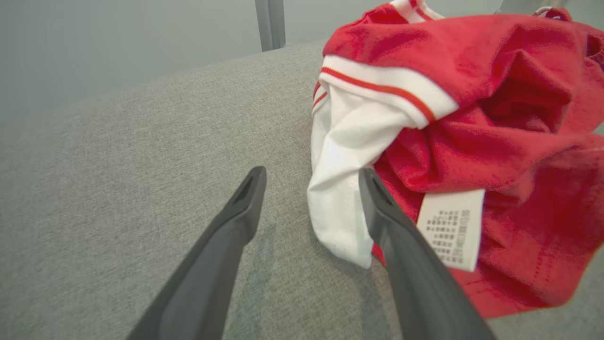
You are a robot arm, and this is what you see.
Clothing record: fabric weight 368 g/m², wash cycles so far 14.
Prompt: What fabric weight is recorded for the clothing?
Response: The recorded fabric weight is 368 g/m².

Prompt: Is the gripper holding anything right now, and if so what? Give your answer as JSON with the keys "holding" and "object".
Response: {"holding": false, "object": null}

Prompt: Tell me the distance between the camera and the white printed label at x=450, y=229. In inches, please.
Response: 3.4

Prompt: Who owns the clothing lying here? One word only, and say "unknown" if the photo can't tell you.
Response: Unknown

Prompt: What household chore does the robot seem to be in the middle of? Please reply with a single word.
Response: Laundry

